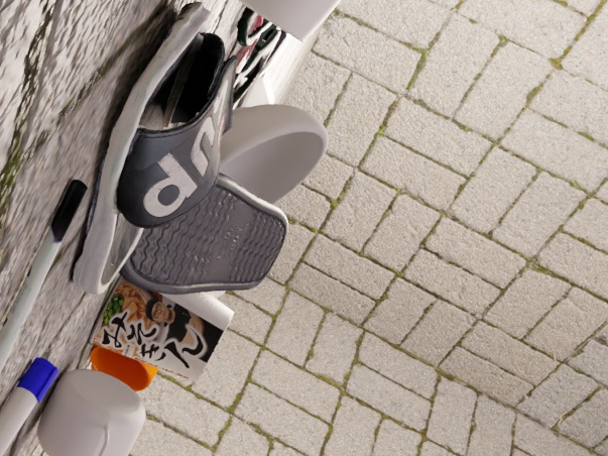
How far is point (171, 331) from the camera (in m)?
0.94
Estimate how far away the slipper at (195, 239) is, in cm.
82.9
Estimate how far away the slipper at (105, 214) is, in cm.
58.1
